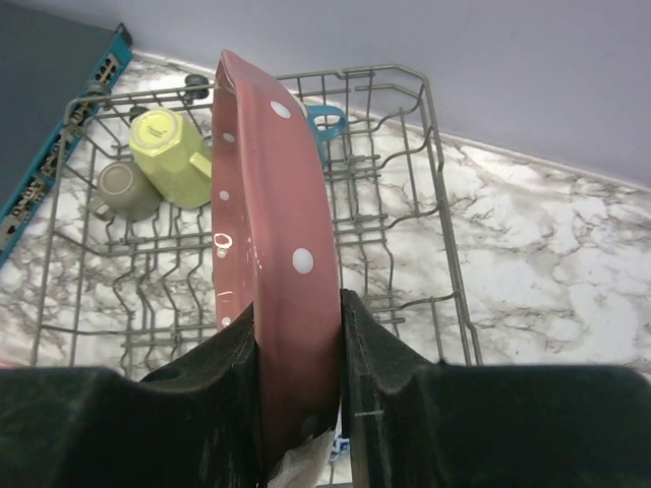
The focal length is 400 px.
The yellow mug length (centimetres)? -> 12.4
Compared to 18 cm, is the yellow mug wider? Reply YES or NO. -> NO
